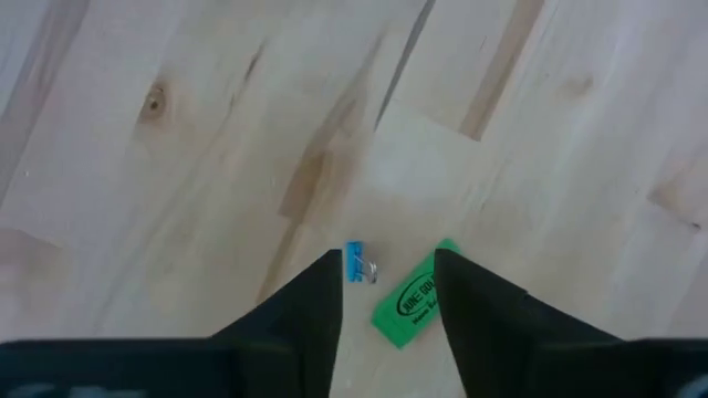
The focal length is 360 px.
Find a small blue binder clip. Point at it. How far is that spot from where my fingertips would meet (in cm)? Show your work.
Where the fingertips would meet: pixel (390, 263), depth ≈ 11.0 cm
Small blue binder clip: pixel (360, 266), depth ≈ 14.9 cm
Forward = object depth - fingertip depth = 14.9 - 11.0 = 3.9 cm
Right of the fingertips ≈ -0.9 cm
Down from the fingertips ≈ 0.8 cm
Total distance = sqrt(forward^2 + right^2 + down^2) = sqrt(3.9^2 + (-0.9)^2 + 0.8^2) = 4.1 cm
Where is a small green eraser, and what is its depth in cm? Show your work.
Position in the image: (404, 313)
Edge pixels: (400, 284), (433, 318)
Apparent size = sqrt((433 - 400)^2 + (318 - 284)^2) = 47 px
Real size ≈ 2.1 cm
Distance from the camera = focal length * real size / apparent size = 360 * 2.1 / 47 = 16.1 cm
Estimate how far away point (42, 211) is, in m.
0.134
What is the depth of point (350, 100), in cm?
14.4
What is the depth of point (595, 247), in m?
0.163
